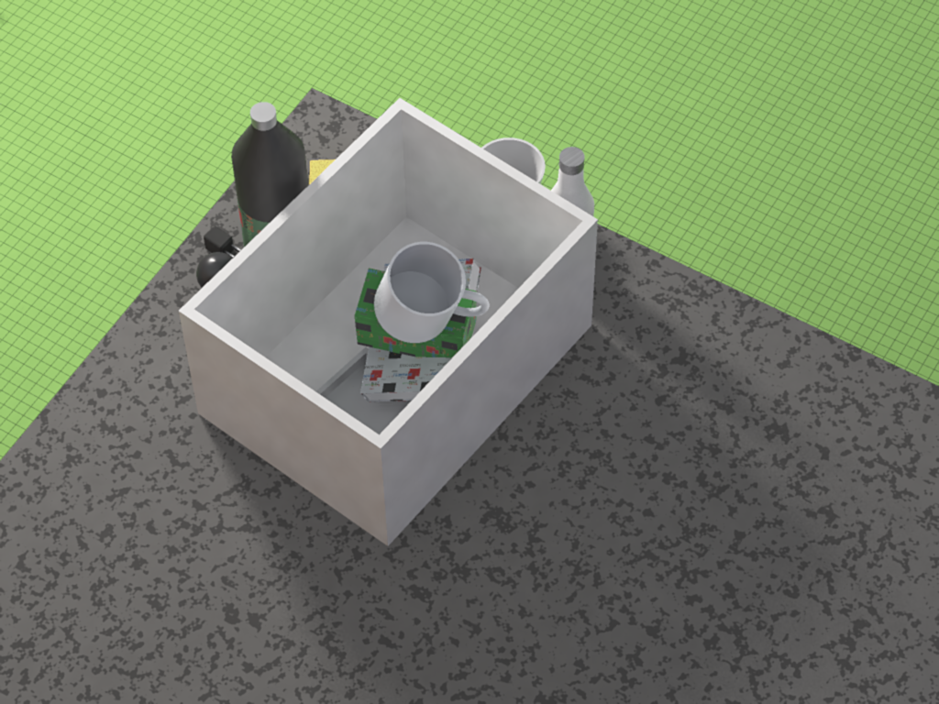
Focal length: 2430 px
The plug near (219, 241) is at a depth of 3.07m.
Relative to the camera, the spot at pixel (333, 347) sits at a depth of 3.01m.
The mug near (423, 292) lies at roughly 2.87m from the camera.
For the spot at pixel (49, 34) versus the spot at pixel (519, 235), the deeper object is the spot at pixel (49, 34).
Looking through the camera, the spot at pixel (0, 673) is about 2.77m away.
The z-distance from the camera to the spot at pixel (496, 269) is 3.06m.
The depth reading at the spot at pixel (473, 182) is 2.95m.
